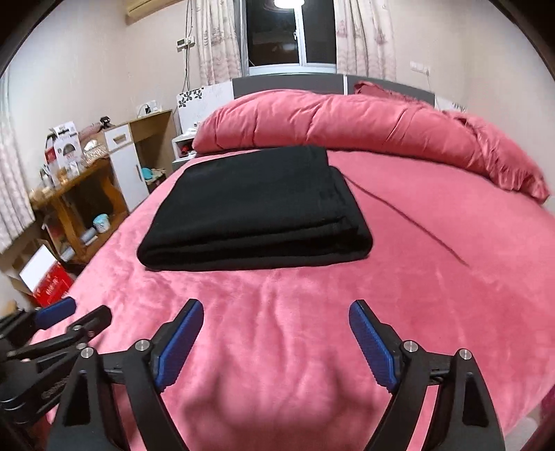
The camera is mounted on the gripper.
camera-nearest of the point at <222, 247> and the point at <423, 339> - the point at <423, 339>
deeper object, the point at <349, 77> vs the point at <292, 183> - the point at <349, 77>
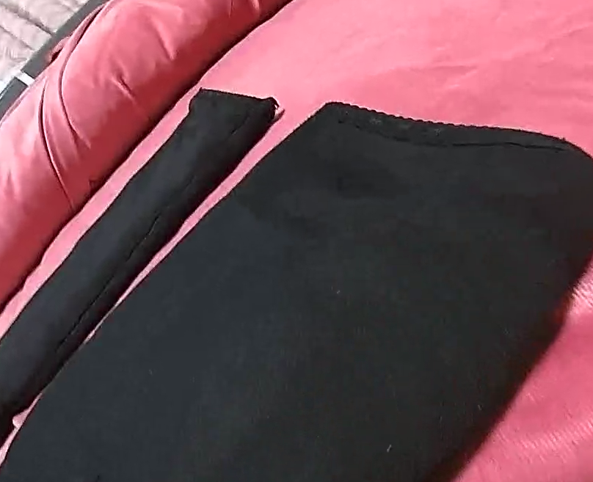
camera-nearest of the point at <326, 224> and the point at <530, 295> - the point at <530, 295>
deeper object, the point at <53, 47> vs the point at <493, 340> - the point at <53, 47>
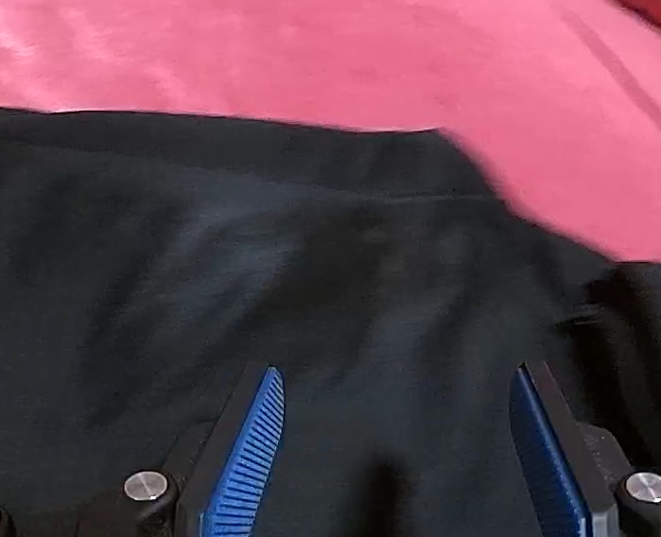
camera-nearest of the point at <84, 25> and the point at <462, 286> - the point at <462, 286>
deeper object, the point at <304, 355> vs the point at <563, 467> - the point at <304, 355>
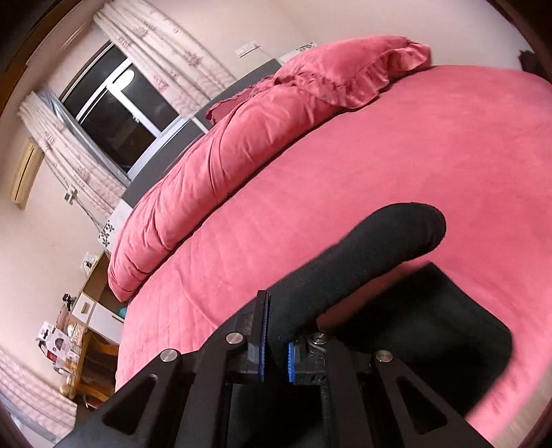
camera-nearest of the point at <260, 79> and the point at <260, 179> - the point at <260, 179>
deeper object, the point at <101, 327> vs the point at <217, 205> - the point at <101, 327>
